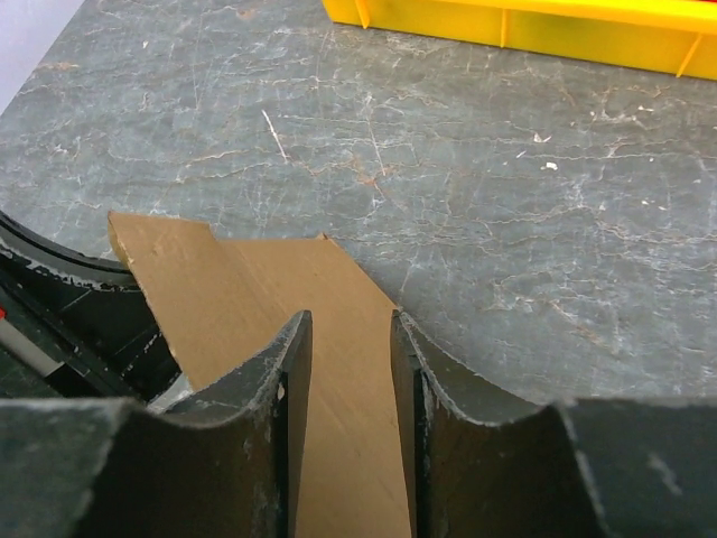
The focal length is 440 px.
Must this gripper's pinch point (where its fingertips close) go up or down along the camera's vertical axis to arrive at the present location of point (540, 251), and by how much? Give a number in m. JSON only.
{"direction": "up", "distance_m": 0.030}

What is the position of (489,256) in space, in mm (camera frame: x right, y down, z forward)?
(92, -9, 303)

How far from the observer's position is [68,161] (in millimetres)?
456

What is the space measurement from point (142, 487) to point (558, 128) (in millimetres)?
350

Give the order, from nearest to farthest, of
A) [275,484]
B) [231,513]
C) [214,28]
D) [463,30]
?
[231,513] → [275,484] → [463,30] → [214,28]

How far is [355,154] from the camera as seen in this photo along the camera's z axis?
1.183 ft

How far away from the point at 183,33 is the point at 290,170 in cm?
24.3

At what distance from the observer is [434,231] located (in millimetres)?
320

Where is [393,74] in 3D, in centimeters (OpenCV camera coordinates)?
(3.2, -16.9, 37.8)

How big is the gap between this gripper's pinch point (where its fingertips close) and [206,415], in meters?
0.083

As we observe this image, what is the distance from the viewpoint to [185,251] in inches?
7.33

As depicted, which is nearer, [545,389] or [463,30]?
[545,389]

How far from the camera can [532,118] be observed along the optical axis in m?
0.329

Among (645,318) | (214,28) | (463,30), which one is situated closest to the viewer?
(645,318)

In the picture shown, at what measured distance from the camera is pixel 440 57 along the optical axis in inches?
14.55

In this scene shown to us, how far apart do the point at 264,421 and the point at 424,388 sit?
0.033m

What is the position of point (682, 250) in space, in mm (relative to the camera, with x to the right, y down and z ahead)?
(204, -12, 271)

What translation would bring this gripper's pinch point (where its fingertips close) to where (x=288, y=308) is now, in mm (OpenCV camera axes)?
(-29, 0, 51)

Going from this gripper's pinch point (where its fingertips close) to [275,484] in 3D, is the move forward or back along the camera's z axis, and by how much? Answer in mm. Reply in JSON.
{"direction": "back", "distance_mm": 65}

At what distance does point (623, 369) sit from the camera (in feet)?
0.848

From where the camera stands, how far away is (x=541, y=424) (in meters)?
0.040

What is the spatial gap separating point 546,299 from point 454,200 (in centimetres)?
9.6

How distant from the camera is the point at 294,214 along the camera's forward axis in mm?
357

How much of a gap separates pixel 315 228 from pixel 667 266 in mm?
241

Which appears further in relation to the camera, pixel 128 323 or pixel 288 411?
pixel 128 323

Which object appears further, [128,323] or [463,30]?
[463,30]

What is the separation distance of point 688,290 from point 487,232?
0.408 ft
